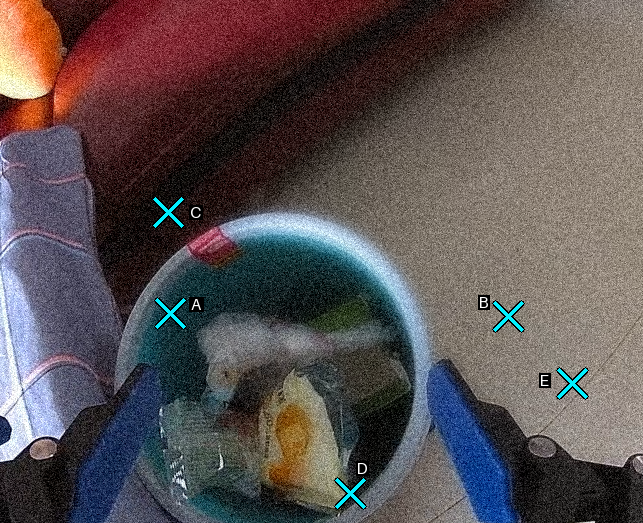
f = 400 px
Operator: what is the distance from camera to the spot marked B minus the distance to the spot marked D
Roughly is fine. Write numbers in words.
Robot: thirty-nine centimetres
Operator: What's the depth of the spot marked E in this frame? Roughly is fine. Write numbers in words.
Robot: fifty-three centimetres
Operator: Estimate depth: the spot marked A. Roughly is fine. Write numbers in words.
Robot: thirty-one centimetres
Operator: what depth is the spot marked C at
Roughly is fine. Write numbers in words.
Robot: sixty-two centimetres
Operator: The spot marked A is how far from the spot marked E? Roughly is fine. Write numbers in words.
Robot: sixty centimetres
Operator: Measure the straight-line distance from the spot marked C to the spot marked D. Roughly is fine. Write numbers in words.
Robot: fifty-four centimetres
